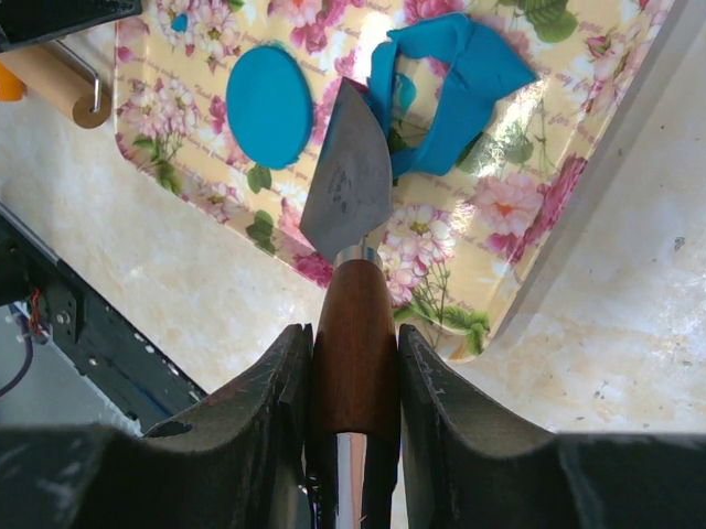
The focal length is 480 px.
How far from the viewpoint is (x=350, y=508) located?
99mm

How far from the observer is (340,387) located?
12.0 centimetres

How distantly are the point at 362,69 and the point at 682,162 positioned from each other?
148 mm

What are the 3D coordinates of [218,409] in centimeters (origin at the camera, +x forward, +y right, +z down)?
(8.1, -2.3, 2.5)

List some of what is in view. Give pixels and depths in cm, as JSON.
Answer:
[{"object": "metal scraper", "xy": [350, 181], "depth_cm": 24.3}, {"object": "ragged blue dough scrap", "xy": [452, 88], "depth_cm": 20.2}]

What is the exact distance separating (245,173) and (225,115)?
0.037 m

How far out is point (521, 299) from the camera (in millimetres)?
236

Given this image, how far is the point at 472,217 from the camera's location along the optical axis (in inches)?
9.13

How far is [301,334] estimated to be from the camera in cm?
12.8

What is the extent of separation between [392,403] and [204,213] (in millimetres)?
237

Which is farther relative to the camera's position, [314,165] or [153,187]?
[153,187]

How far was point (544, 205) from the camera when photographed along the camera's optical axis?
0.209 m

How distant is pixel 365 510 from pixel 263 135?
0.751 feet

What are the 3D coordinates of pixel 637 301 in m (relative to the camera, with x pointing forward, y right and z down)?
(0.206, 0.126, 0.016)

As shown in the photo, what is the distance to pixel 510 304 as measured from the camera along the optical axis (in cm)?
22.1

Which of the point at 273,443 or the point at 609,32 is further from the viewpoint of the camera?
the point at 609,32

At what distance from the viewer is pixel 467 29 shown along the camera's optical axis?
19.7cm

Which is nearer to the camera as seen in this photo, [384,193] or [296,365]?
[296,365]
